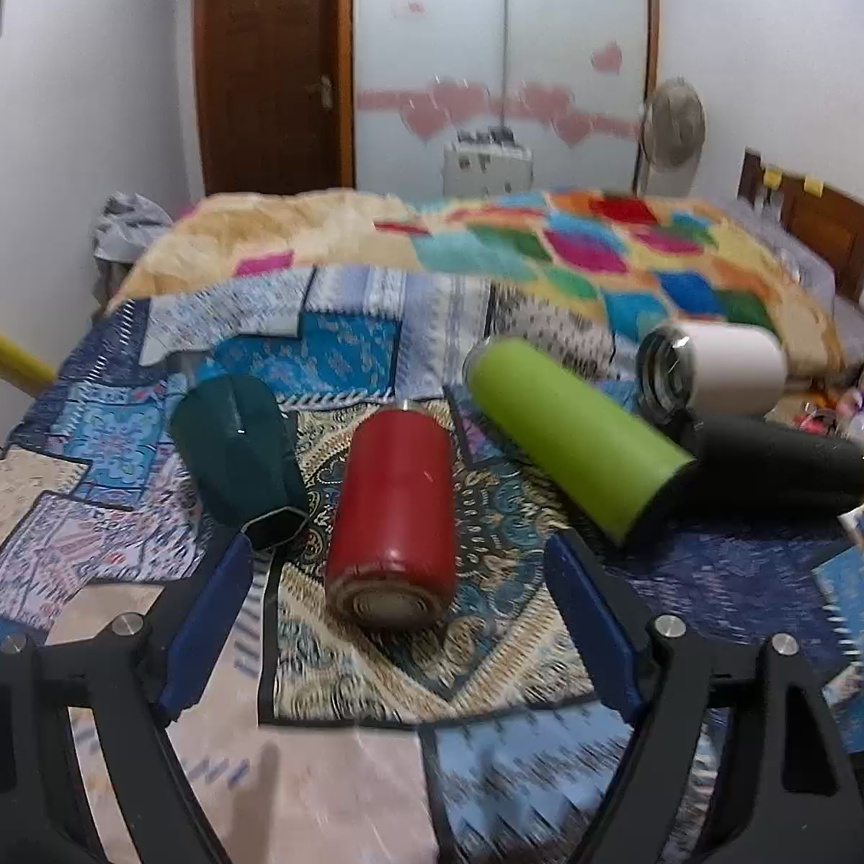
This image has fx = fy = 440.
The red cup measures 2.2 inches across.
The distance of the red cup at (391, 576) from the colourful blanket at (628, 264) is about 31.7 inches.
Measured from the camera, the closer of the colourful blanket at (628, 264) and the red cup is the red cup.
